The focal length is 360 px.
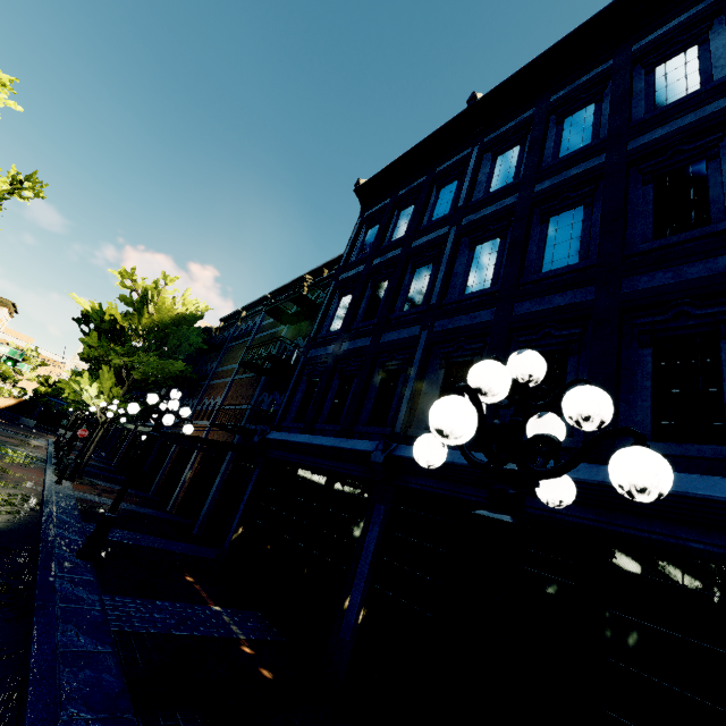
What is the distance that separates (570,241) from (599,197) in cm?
91

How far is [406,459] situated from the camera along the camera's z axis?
621cm

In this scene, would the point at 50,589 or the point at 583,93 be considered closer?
the point at 50,589

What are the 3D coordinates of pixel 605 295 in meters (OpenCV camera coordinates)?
(3.48, -0.97, 5.22)

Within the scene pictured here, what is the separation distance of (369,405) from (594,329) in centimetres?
462

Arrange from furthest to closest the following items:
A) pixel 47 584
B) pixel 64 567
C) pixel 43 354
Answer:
pixel 43 354 → pixel 64 567 → pixel 47 584

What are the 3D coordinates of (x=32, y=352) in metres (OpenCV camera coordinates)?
(-37.41, -1.22, 41.06)

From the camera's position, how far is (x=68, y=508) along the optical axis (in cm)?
1059

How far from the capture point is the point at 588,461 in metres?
4.37

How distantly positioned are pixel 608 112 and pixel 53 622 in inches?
488

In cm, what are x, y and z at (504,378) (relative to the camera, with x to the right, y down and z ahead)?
(78, 8, 200)

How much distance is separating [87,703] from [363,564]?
3.76 meters

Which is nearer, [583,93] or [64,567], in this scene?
[64,567]

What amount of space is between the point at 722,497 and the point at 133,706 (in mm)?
6096

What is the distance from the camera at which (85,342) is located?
1698cm

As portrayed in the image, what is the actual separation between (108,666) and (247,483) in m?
6.01

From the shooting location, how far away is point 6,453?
58.0 feet

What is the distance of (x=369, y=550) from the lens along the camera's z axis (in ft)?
20.4

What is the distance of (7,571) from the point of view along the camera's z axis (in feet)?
19.5

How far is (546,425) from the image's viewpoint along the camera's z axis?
2.42 metres

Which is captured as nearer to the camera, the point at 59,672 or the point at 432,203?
the point at 59,672

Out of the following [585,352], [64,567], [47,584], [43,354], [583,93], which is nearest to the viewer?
[585,352]

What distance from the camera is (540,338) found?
5.77 metres
